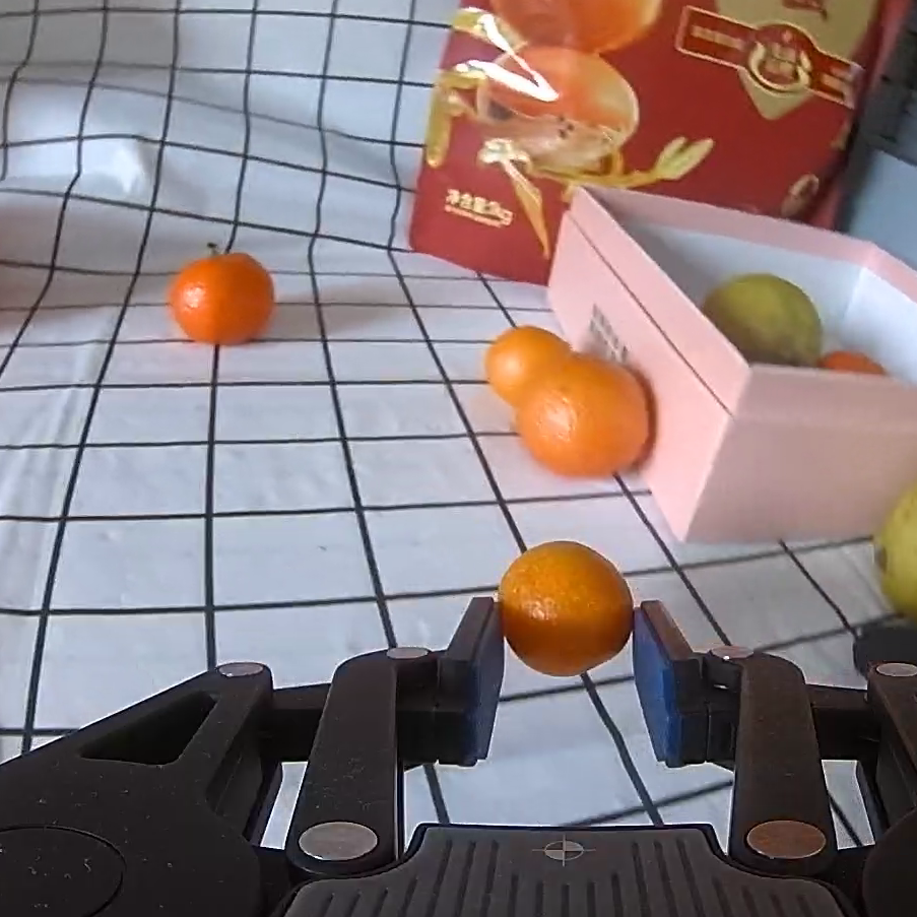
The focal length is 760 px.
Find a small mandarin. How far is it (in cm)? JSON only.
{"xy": [566, 606], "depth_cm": 14.3}
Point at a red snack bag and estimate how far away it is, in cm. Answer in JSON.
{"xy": [679, 20], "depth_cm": 35.2}
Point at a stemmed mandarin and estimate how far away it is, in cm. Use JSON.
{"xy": [222, 298], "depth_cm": 28.5}
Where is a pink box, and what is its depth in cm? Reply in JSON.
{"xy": [825, 436], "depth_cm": 24.0}
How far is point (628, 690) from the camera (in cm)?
19.4
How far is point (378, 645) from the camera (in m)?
0.189
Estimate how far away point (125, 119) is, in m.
0.327
